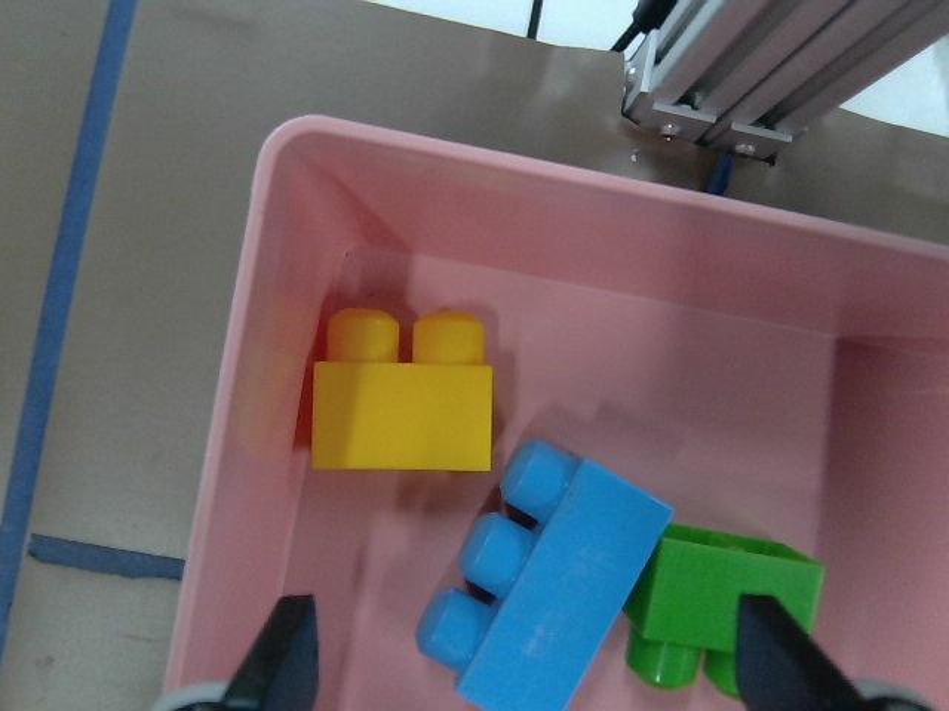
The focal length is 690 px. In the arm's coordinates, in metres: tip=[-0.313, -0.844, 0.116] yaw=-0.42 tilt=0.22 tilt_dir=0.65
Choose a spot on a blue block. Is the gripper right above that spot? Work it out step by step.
Blue block: pixel (561, 576)
Where the gripper would land: (489, 538)
Error right in the picture ≈ 0.024 m
Error up in the picture ≈ -0.013 m
Picture right, in the arm's axes = (cos(yaw), sin(yaw)) = (cos(-0.42), sin(-0.42)) = (0.913, -0.408)
Picture up, in the arm's axes = (-sin(yaw), cos(yaw)) = (0.408, 0.913)
Move = error right × picture right + error up × picture up = 0.024 × (0.913, -0.408) + (-0.013) × (0.408, 0.913) = (0.017, -0.022) m
Target = tip + move = (-0.313, -0.844) + (0.017, -0.022) = (-0.296, -0.866) m
Length of the move = √(0.017² + (-0.022)²) = 0.028 m
Lined up (within 0.02 m)? 0.028 ≥ 0.02, so no
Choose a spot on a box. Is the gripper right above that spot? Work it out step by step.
Box: pixel (743, 356)
Where the gripper would land: (489, 538)
Error right in the picture ≈ 0.111 m
Error up in the picture ≈ 0.067 m
Picture right, in the arm's axes = (cos(yaw), sin(yaw)) = (cos(-0.42), sin(-0.42)) = (0.913, -0.408)
Picture up, in the arm's axes = (-sin(yaw), cos(yaw)) = (0.408, 0.913)
Move = error right × picture right + error up × picture up = 0.111 × (0.913, -0.408) + 0.067 × (0.408, 0.913) = (0.129, 0.016) m
Target = tip + move = (-0.313, -0.844) + (0.129, 0.016) = (-0.184, -0.828) m
Length of the move = √(0.129² + 0.016²) = 0.130 m
Lined up (within 0.02 m)? 0.130 ≥ 0.02, so no
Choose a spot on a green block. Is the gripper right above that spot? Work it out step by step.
Green block: pixel (684, 600)
Where the gripper would land: (489, 538)
Error right in the picture ≈ 0.068 m
Error up in the picture ≈ -0.023 m
Picture right, in the arm's axes = (cos(yaw), sin(yaw)) = (cos(-0.42), sin(-0.42)) = (0.913, -0.408)
Picture up, in the arm's axes = (-sin(yaw), cos(yaw)) = (0.408, 0.913)
Move = error right × picture right + error up × picture up = 0.068 × (0.913, -0.408) + (-0.023) × (0.408, 0.913) = (0.053, -0.049) m
Target = tip + move = (-0.313, -0.844) + (0.053, -0.049) = (-0.260, -0.893) m
Length of the move = √(0.053² + (-0.049)²) = 0.072 m
Lined up (within 0.02 m)? 0.072 ≥ 0.02, so no
